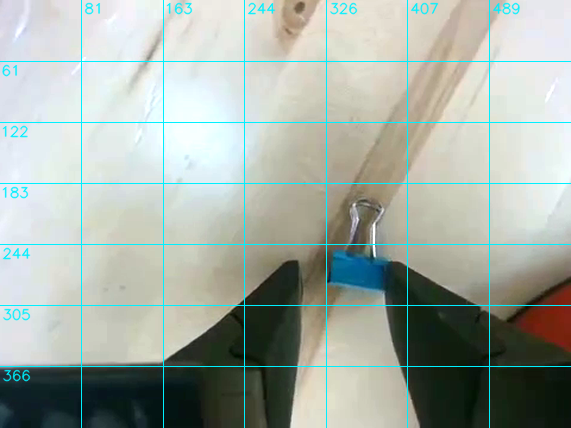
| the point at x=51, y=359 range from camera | 111 millimeters |
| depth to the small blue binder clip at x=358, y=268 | 104 millimeters |
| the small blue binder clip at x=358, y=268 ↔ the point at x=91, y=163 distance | 76 millimeters |
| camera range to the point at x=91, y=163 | 105 millimeters |
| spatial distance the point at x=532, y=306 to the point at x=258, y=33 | 109 millimeters |
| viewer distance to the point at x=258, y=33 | 101 millimeters |
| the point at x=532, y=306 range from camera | 109 millimeters |
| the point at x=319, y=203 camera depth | 107 millimeters |
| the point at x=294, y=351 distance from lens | 88 millimeters |
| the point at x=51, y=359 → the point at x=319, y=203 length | 85 millimeters |
